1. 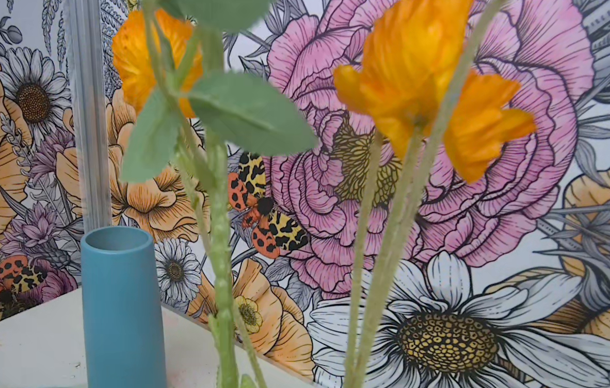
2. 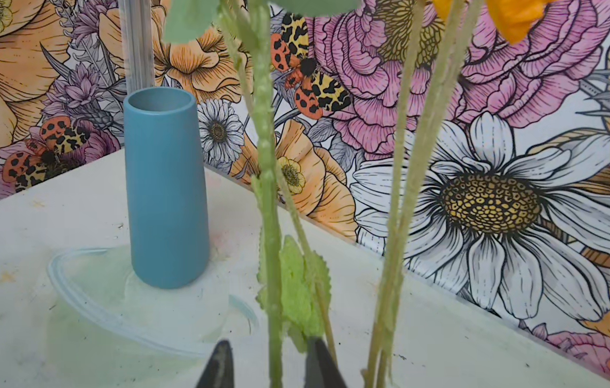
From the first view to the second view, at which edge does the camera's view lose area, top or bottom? top
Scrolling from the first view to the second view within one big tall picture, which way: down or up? down
